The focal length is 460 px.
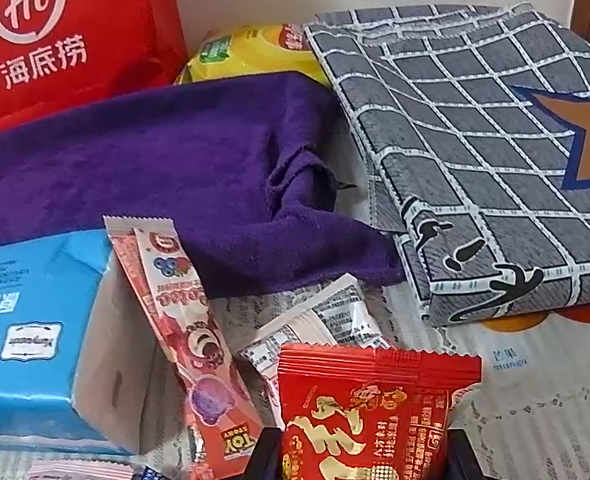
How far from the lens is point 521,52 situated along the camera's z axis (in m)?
0.342

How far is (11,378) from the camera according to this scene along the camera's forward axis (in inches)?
5.30

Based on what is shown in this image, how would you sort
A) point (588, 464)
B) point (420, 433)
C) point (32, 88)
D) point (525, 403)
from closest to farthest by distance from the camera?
point (420, 433) → point (588, 464) → point (525, 403) → point (32, 88)

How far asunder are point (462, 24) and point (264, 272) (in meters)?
0.319

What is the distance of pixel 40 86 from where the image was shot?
0.357 metres

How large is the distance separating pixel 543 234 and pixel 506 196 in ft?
0.105

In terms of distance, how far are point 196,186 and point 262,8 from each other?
0.262 metres

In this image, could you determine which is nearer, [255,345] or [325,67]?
[255,345]

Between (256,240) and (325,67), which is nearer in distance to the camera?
(256,240)

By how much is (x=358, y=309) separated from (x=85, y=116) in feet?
1.040

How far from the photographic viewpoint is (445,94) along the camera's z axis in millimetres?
324

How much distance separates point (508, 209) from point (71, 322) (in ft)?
0.667

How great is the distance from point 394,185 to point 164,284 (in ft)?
0.374

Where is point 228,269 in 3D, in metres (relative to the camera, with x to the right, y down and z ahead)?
(-0.032, 0.014, 0.214)

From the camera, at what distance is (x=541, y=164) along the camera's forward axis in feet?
0.853

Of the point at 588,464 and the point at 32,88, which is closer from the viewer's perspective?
the point at 588,464

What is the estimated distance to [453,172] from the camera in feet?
0.753

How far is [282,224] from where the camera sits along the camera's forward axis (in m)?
0.208

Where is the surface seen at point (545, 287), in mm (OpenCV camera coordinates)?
(111, 18, 179)

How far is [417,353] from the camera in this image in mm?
99

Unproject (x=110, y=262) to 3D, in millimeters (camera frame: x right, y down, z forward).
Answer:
(-74, 6, 173)

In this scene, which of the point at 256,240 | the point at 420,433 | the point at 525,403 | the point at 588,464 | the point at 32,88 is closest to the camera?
the point at 420,433

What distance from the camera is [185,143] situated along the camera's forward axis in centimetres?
34.6
